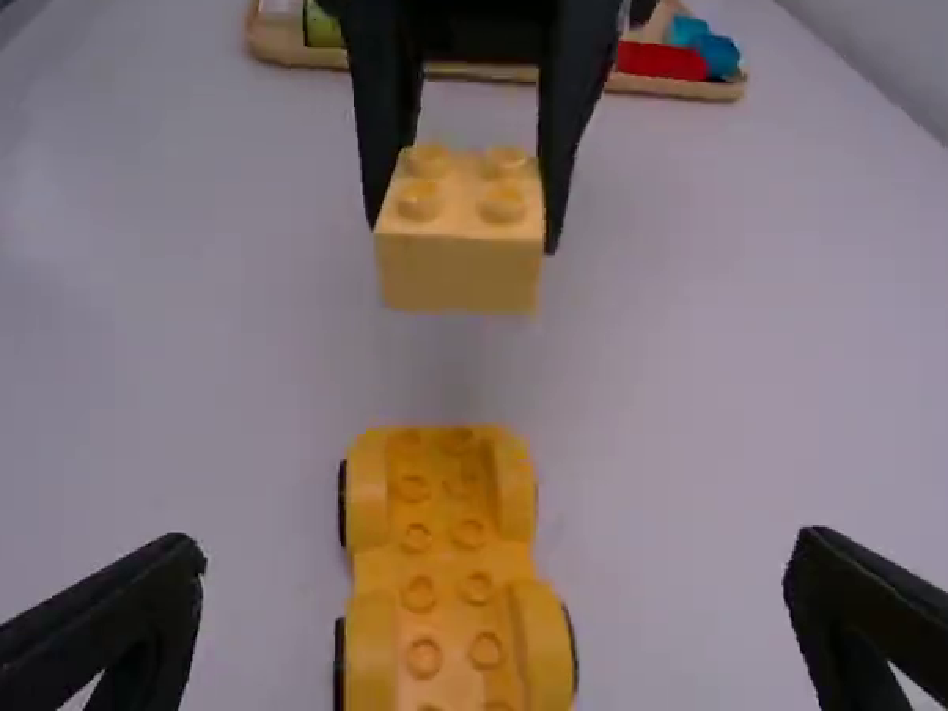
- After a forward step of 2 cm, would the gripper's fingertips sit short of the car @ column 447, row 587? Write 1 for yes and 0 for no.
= 1
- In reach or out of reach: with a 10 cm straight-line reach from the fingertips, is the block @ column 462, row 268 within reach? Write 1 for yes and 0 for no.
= 1
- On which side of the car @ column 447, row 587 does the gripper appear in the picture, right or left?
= right
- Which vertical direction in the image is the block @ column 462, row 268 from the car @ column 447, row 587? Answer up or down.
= up
